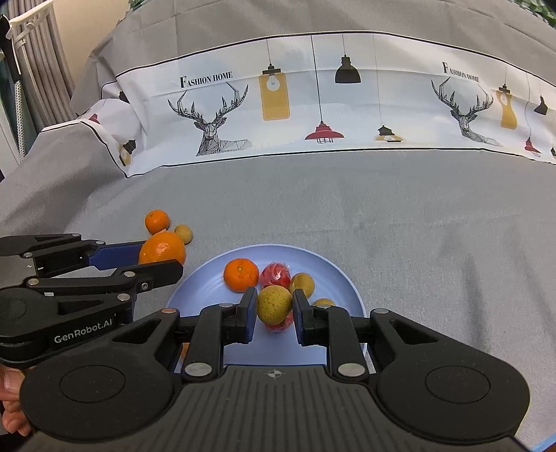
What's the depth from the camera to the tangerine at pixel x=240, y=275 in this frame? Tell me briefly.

Looks like 0.267 metres.

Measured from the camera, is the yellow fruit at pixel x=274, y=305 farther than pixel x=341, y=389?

Yes

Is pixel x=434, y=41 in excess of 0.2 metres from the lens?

Yes

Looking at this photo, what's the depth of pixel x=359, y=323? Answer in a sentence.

Its depth is about 0.091 metres.

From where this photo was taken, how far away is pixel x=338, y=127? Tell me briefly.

Somewhere near 0.516 metres.

